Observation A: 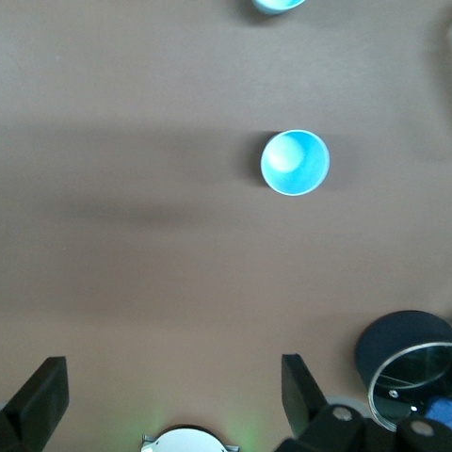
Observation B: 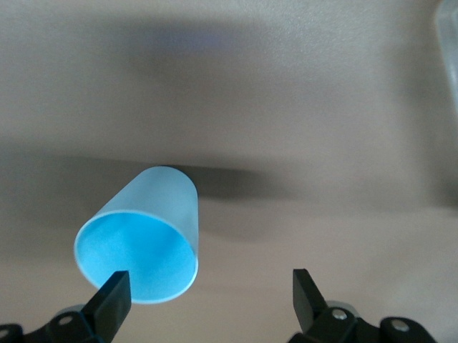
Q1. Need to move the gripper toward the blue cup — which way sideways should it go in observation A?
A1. right

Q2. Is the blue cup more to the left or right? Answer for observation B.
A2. left

